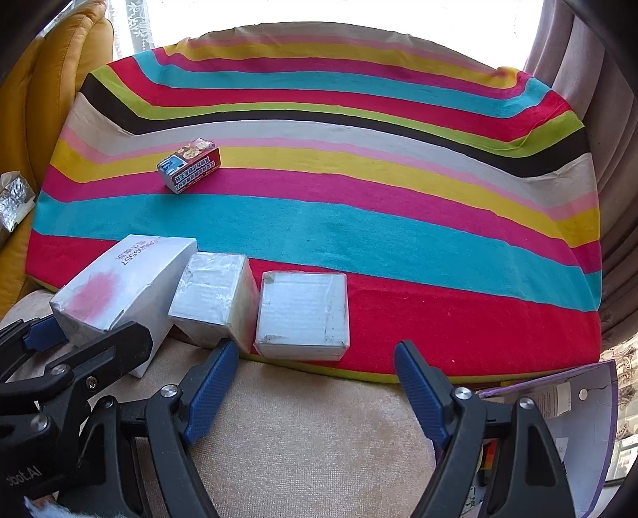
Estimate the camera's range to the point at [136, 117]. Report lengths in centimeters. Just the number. 29.2
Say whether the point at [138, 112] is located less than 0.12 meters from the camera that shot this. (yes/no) no
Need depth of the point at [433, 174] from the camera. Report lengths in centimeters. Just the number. 23.7
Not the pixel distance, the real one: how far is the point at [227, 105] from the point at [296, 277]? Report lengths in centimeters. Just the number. 38.5
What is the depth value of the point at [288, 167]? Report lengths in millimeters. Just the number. 227
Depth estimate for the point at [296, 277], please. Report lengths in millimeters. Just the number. 126
